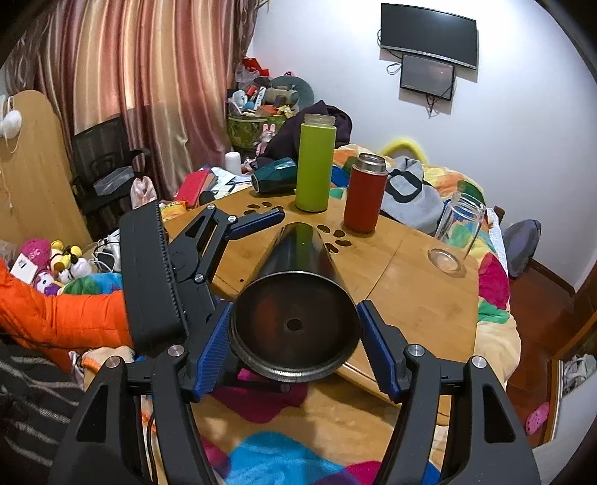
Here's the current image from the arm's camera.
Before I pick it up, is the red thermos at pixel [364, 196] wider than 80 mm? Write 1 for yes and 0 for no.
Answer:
0
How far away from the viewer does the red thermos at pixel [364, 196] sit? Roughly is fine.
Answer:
346 mm
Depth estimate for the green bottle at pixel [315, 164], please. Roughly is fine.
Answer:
381 mm
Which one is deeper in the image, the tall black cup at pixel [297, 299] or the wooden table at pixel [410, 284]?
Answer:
The wooden table
